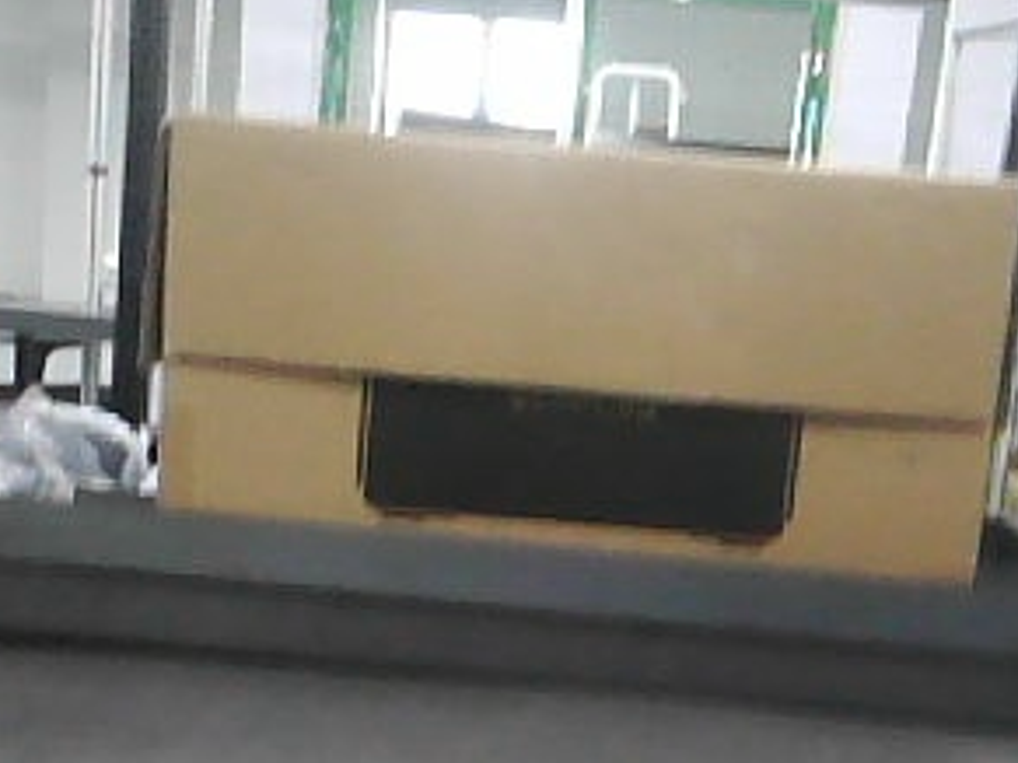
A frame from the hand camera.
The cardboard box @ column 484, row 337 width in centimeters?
Roughly 20.9 cm.
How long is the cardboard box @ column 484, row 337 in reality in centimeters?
I make the cardboard box @ column 484, row 337 about 45.6 cm.
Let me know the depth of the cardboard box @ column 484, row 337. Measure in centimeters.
It's 93.0 cm away.
